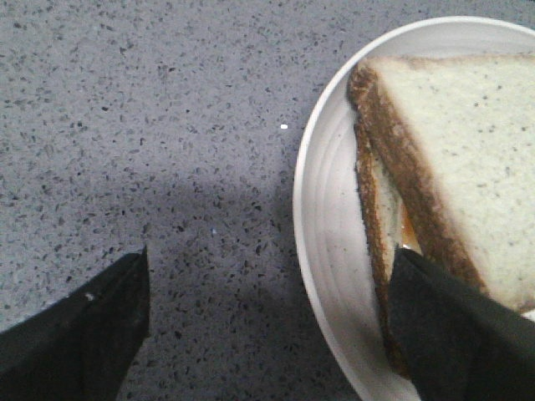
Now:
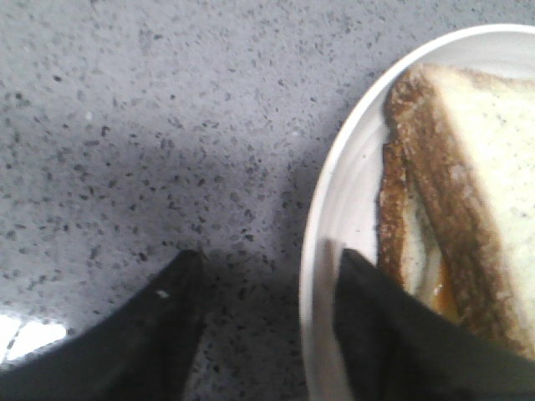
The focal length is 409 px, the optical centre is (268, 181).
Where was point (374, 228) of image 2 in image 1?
[356, 190]
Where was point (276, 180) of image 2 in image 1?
[273, 163]
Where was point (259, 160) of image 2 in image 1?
[258, 150]
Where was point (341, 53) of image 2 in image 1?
[313, 61]
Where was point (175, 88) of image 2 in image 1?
[189, 105]
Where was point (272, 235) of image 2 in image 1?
[275, 203]
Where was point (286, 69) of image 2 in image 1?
[271, 79]
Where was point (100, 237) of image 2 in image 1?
[148, 216]
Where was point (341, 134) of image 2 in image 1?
[311, 117]
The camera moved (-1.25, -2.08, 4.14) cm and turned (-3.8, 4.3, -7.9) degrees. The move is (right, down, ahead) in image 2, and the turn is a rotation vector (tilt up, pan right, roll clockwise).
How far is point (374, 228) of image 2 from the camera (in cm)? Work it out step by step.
Same point in image 1: (356, 190)
Lens distortion: small
With the camera's turn undone = (356, 190) rotated by (3.8, -4.3, 7.9) degrees = (324, 173)
Shift in y = 173 − 228 = -55 px
Pixels from centre = 173 − 181 = -8 px
Depth = (focal length × move down − pixels from centre × move ahead) / shift = (409 × (-2.08) − (-8) × 4.14) / (-55) = (-850.72 − (-33.12)) / (-55) = -817.6 / (-55) = 14.9 cm
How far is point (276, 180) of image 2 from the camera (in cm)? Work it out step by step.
Same point in image 1: (273, 163)
Lens distortion: small
With the camera's turn undone = (273, 163) rotated by (3.8, -4.3, 7.9) degrees = (247, 134)
Shift in y = 134 − 180 = -46 px
Pixels from centre = 134 − 181 = -47 px
Depth = (focal length × move down − pixels from centre × move ahead) / shift = (409 × (-2.08) − (-47) × 4.14) / (-46) = (-850.72 − (-194.58)) / (-46) = -656.14 / (-46) = 14.3 cm
